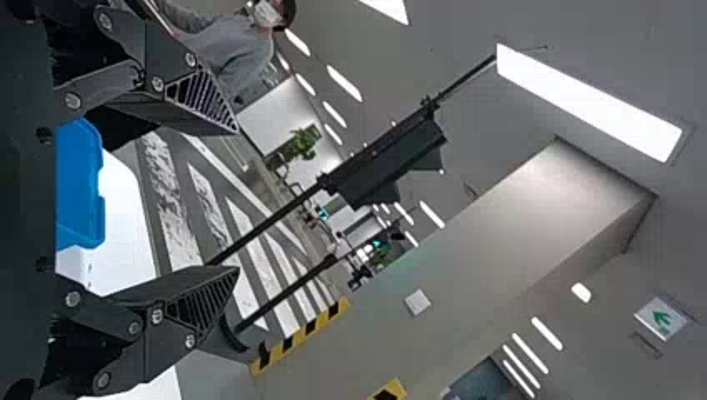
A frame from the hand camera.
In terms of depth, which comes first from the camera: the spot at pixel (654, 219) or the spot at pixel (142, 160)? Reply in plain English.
The spot at pixel (654, 219) is nearer.
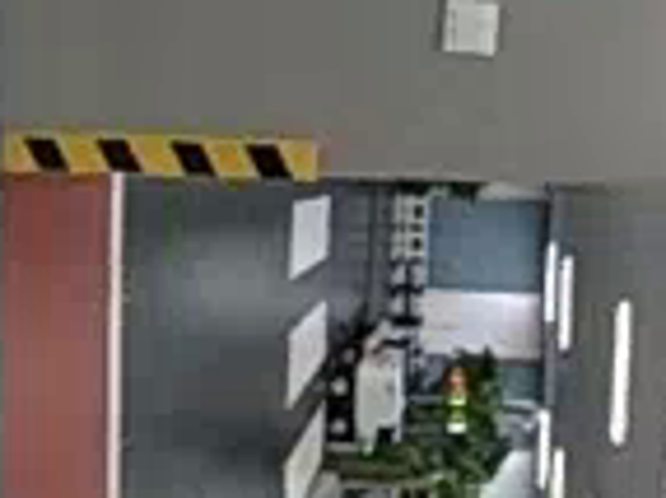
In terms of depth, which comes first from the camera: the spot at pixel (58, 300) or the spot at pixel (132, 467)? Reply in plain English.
The spot at pixel (58, 300) is nearer.
